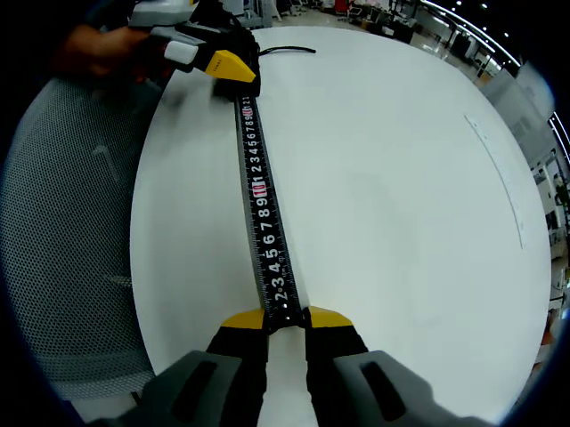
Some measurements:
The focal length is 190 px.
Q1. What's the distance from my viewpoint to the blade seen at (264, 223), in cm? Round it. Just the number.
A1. 13

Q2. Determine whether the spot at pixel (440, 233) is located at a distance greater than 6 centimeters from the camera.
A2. yes

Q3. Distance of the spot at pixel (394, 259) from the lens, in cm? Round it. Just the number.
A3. 14

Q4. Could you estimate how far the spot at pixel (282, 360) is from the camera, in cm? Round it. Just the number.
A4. 12

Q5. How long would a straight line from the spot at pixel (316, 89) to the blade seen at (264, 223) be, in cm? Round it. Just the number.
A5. 20

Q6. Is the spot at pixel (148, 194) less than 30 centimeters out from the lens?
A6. yes

